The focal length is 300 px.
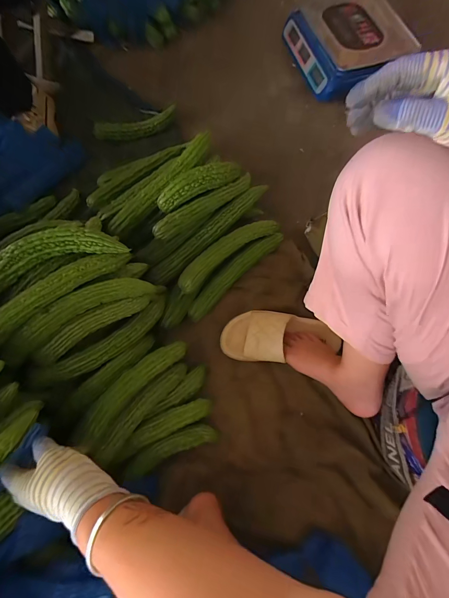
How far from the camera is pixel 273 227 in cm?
66.1

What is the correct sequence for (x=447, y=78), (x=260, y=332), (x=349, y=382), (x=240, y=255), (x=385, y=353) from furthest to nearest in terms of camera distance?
(x=240, y=255)
(x=260, y=332)
(x=349, y=382)
(x=385, y=353)
(x=447, y=78)

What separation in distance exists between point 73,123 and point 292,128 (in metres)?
0.641

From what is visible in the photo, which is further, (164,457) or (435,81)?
(164,457)

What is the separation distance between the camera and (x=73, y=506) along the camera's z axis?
0.273 meters

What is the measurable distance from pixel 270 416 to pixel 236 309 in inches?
9.17

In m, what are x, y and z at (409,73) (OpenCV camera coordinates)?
(0.152, -0.185, 0.242)

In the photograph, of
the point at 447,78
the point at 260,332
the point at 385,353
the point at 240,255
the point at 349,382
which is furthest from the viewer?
the point at 240,255

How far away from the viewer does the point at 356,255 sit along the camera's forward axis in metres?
0.363

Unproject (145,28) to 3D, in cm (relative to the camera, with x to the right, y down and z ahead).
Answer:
(-23.0, -79.2, 86.5)

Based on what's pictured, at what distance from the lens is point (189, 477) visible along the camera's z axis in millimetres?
546

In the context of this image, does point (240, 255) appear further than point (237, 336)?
Yes

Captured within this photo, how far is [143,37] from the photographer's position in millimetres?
878

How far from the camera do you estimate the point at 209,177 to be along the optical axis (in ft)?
1.950

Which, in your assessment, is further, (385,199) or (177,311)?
(177,311)

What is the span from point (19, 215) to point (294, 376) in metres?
0.747

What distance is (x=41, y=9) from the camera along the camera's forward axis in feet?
2.431

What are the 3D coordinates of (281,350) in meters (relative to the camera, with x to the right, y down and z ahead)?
(0.110, 0.101, 0.575)

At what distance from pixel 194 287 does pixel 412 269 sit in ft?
1.284

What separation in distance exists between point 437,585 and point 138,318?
0.527 meters

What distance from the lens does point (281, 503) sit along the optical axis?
533 mm

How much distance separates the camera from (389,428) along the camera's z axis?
1.686 ft

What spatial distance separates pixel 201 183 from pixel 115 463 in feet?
1.790
